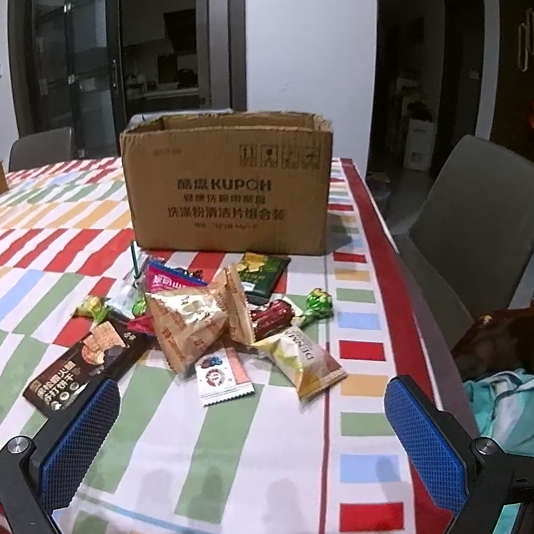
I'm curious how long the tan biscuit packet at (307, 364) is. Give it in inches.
approximately 2.2 in
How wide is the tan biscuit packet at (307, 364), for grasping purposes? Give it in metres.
approximately 0.033 m
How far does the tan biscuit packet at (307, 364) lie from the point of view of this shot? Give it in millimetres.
approximately 222 mm
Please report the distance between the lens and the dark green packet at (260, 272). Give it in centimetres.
approximately 33.7 cm
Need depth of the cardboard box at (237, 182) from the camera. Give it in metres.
approximately 0.331 m
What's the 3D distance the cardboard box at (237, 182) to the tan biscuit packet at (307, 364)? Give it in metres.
approximately 0.203 m
